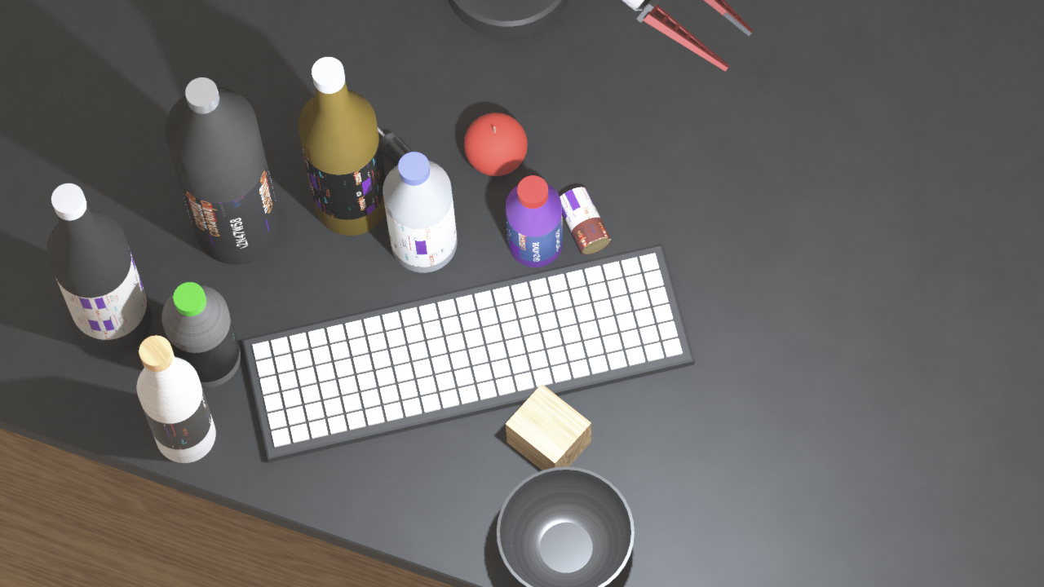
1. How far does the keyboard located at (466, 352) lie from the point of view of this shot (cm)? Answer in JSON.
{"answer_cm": 318}
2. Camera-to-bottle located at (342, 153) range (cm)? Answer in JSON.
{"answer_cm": 307}
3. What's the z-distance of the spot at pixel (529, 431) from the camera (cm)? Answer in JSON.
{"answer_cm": 311}
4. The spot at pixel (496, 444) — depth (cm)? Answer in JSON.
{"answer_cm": 316}
